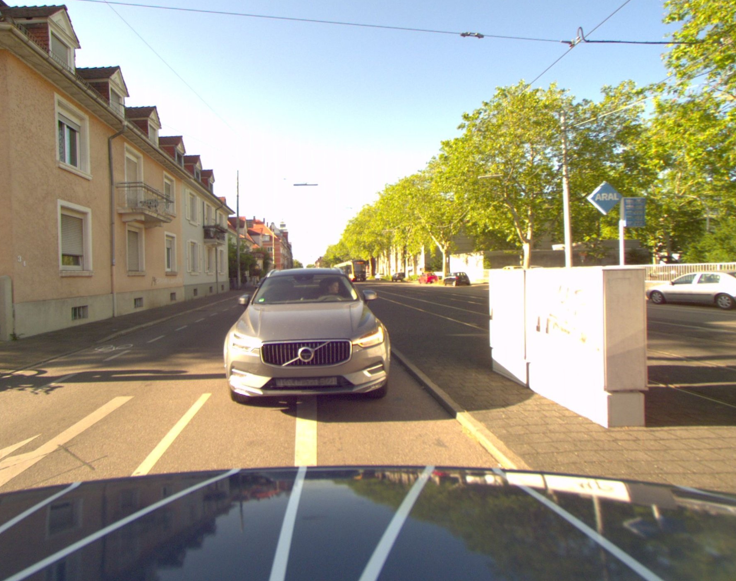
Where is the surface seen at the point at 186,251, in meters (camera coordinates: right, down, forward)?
(-11.03, -2.37, 21.04)

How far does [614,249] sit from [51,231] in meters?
54.0

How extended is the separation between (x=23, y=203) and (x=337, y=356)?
1001 centimetres

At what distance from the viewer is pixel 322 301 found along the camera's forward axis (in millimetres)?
6372

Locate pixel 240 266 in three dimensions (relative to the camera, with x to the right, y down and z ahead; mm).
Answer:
(-13407, -2409, 36889)

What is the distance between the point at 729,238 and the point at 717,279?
396 millimetres

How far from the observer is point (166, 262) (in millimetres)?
17728

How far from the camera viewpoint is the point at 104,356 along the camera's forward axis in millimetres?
7592

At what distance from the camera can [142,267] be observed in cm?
1517

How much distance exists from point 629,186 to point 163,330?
28815 mm

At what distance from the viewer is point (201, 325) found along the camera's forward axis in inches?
487

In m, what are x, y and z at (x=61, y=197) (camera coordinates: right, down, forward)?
(-9.12, -2.76, 9.69)

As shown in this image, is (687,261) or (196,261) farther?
(687,261)

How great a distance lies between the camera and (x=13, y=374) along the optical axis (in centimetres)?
594

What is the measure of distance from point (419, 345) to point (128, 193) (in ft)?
40.1

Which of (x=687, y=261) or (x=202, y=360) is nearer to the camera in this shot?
(x=202, y=360)

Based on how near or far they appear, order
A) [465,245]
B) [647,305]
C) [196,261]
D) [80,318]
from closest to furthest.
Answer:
[647,305], [80,318], [196,261], [465,245]

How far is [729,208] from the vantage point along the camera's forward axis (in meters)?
4.10

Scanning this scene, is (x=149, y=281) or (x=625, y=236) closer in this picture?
(x=149, y=281)

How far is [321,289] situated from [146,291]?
13.1 m

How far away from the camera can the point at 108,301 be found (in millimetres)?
12147

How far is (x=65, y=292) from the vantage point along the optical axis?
9864 mm

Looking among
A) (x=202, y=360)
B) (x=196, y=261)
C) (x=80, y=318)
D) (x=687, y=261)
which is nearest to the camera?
(x=202, y=360)
